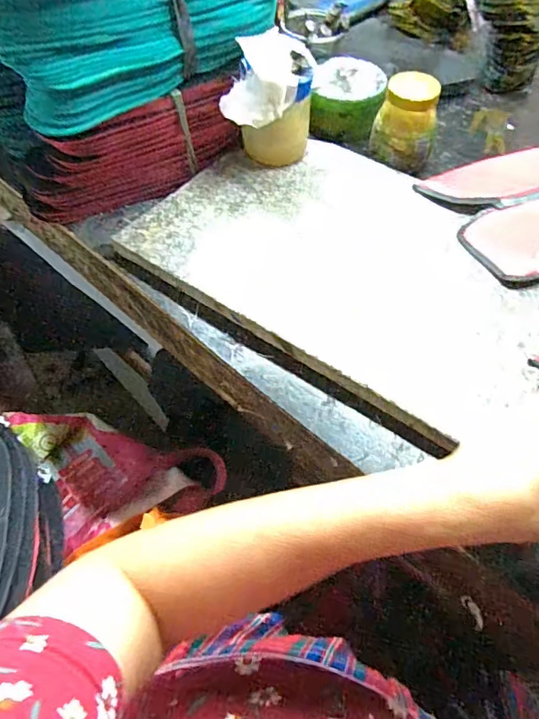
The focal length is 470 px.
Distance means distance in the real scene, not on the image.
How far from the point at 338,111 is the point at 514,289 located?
31.0cm

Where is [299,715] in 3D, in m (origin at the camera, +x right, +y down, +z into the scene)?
(0.021, 0.240, 0.307)

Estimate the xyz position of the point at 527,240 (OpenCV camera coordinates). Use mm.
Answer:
(251, -116, 451)

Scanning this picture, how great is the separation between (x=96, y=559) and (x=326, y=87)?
0.556m

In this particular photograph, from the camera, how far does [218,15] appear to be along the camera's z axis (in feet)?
1.571

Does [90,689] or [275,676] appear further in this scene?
[275,676]

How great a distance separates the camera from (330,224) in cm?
49.1

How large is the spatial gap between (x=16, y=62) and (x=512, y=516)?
52.0 cm

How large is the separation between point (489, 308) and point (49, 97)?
446 mm

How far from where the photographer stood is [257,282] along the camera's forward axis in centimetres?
44.5

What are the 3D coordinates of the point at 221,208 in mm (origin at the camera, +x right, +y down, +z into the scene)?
(-49, -157, 499)

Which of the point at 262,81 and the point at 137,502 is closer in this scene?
the point at 262,81

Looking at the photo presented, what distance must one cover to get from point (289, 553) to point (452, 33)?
80.0cm

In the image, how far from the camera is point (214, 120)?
20.71 inches

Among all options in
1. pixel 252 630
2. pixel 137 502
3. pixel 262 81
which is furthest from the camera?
pixel 137 502

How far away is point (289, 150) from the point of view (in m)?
0.532

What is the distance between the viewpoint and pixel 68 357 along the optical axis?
0.721m

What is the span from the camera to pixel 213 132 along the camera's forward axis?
1.746 feet

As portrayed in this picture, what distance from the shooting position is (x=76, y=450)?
62.1cm

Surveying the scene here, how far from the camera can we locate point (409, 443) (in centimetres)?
36.5

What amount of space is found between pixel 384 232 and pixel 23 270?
1.798 ft

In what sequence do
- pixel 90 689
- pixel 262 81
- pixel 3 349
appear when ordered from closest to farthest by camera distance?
pixel 90 689, pixel 262 81, pixel 3 349

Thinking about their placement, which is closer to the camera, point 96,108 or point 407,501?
point 407,501
